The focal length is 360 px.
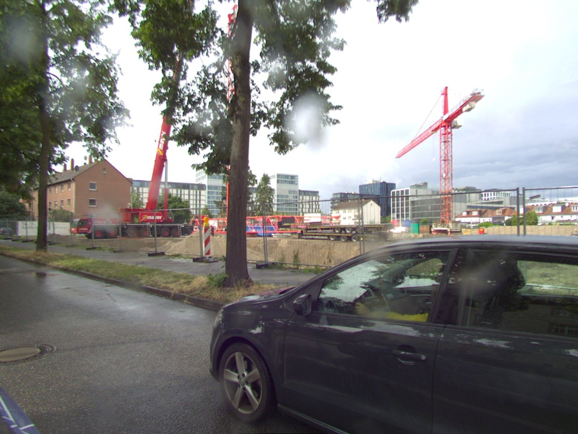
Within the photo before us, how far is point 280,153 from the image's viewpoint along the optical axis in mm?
9276

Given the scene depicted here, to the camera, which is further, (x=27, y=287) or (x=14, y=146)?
(x=14, y=146)

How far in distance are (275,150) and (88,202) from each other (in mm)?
60663

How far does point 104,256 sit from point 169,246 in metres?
26.4

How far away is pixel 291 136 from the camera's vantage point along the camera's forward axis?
346 inches

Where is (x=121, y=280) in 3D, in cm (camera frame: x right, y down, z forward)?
(-435, 158, 923)

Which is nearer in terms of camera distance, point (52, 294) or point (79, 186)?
point (52, 294)

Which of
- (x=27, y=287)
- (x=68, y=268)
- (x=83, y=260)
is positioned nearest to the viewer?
(x=27, y=287)

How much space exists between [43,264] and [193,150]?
350 inches

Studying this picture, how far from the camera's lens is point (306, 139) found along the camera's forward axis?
8.94 meters

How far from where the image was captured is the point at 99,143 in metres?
19.4

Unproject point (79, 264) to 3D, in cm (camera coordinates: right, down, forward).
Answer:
(-747, 164, 1268)

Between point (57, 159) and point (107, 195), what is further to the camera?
point (107, 195)

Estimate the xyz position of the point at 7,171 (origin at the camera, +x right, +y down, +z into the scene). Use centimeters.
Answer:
(-2132, -335, 2679)

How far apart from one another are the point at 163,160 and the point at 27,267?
40.3 m

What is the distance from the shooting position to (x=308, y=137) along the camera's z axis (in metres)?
9.30

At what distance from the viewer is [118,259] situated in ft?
47.2

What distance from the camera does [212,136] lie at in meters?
9.59

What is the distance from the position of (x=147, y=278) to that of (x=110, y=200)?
61.0 meters

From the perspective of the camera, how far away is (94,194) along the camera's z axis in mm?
61032

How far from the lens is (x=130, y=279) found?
9.25 meters

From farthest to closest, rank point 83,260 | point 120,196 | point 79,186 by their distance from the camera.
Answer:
point 120,196 > point 79,186 > point 83,260

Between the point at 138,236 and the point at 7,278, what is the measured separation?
129ft
